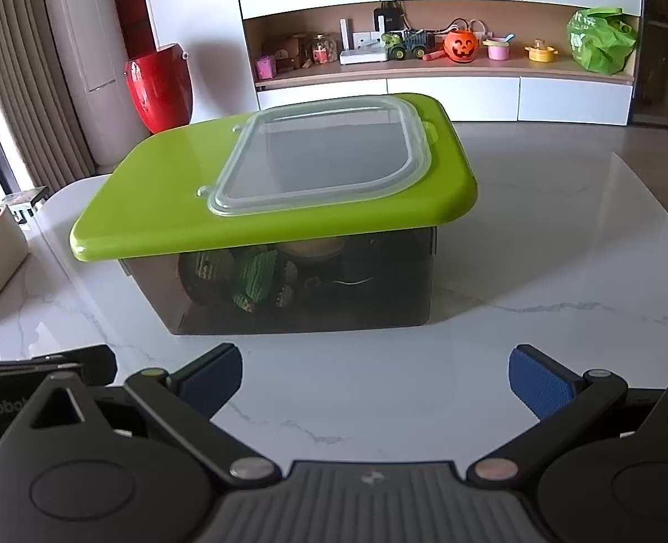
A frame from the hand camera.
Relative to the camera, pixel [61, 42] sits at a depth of 1.53 m.
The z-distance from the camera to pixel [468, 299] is 0.43 m.
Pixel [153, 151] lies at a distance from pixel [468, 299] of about 0.40 m.
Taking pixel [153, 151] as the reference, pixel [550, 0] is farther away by 0.84 m.
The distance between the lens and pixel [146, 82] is 1.47 m.
